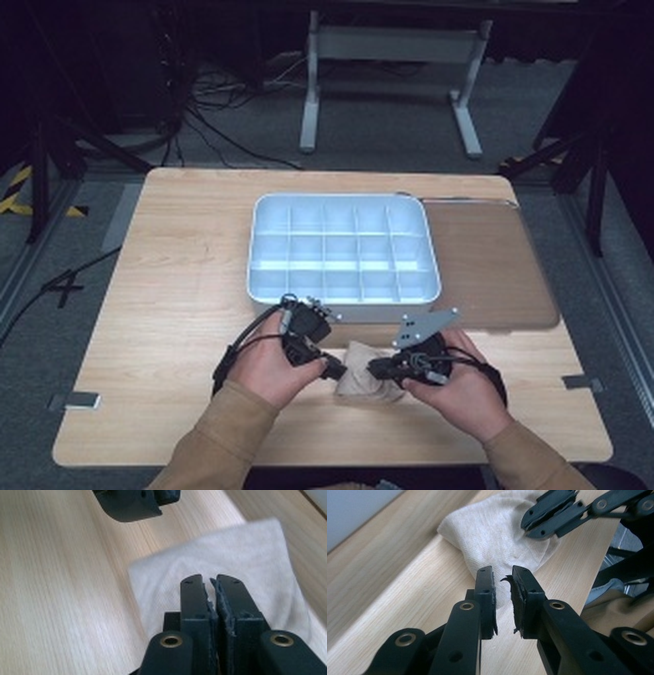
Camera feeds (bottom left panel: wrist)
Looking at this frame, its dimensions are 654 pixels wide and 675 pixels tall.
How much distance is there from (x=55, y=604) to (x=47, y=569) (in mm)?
27

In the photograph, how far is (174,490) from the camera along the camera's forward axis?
11.3 centimetres

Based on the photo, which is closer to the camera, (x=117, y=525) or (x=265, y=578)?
(x=265, y=578)

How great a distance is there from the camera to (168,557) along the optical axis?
17.0cm

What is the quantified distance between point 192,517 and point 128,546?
4.7cm

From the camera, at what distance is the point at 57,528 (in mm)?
195

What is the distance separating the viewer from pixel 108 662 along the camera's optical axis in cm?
15.1

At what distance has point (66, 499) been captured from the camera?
0.206 m

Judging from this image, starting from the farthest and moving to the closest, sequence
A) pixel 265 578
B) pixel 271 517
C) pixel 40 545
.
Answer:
pixel 40 545 → pixel 271 517 → pixel 265 578

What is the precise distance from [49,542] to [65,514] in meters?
0.025

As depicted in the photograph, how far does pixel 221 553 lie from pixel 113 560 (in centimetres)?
6.9

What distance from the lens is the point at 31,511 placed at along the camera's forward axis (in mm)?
206

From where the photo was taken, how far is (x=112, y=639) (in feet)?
0.511

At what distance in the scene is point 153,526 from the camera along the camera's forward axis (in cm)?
18.4

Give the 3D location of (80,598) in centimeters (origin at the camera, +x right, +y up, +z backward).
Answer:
(-5.0, -1.0, -17.0)

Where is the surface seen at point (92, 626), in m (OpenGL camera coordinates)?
(-0.041, -0.026, -0.161)

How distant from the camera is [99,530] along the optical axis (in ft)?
0.622

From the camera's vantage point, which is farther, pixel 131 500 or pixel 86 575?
pixel 86 575

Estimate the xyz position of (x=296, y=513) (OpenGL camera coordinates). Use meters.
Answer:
(0.088, 0.046, -0.171)

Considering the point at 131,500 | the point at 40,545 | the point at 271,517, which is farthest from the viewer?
the point at 40,545

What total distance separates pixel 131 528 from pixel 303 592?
116 mm

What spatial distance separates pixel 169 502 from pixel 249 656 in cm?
7.7
